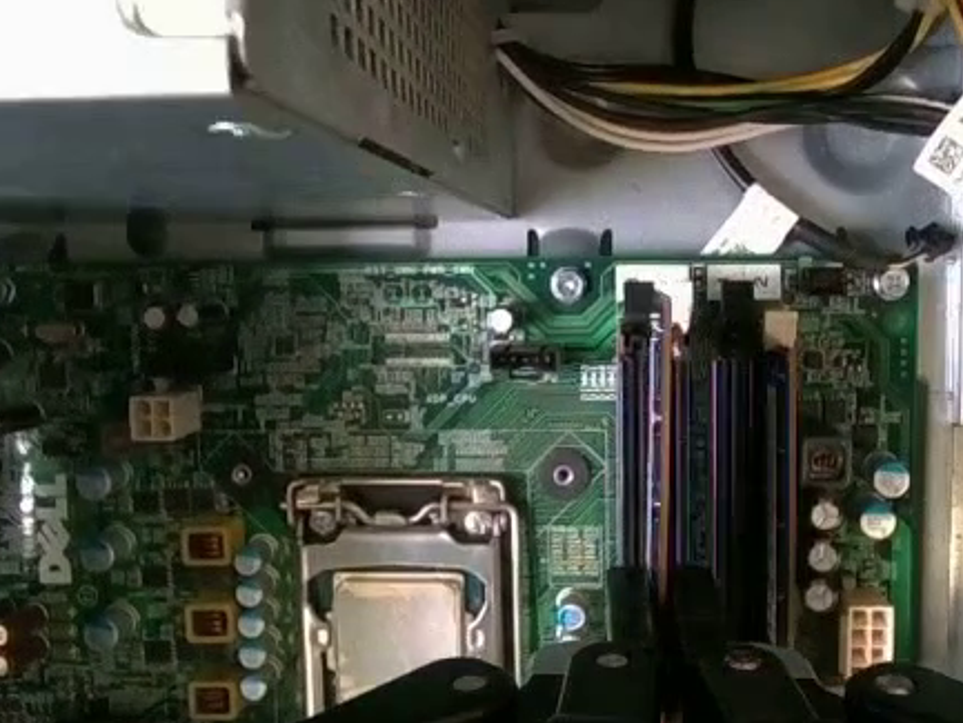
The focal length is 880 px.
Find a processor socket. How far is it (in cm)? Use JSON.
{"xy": [408, 559], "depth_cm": 20.0}
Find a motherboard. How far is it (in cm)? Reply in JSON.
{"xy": [201, 499], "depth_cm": 20.4}
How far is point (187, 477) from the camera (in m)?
0.20
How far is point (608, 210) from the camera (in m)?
0.21
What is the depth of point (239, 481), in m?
0.20
